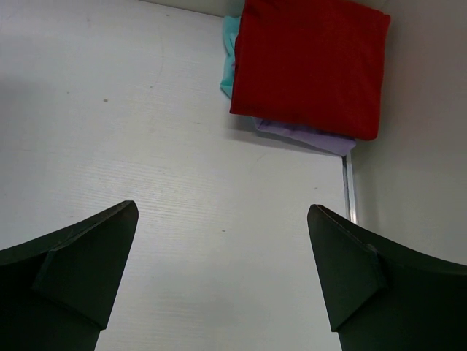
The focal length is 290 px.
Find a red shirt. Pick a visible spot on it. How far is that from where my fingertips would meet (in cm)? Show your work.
Where the fingertips would meet: pixel (221, 211), depth ≈ 14.9 cm
Red shirt: pixel (310, 62), depth ≈ 42.3 cm
Ahead = object depth - fingertip depth = 42.3 - 14.9 = 27.4 cm
Right of the fingertips ≈ 12.0 cm
Down from the fingertips ≈ -19.1 cm
Total distance = √(ahead² + right² + down²) = √(27.4² + 12.0² + (-19.1)²) = 35.5 cm
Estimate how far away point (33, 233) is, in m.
0.36
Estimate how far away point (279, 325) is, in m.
0.38
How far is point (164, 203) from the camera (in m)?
0.40
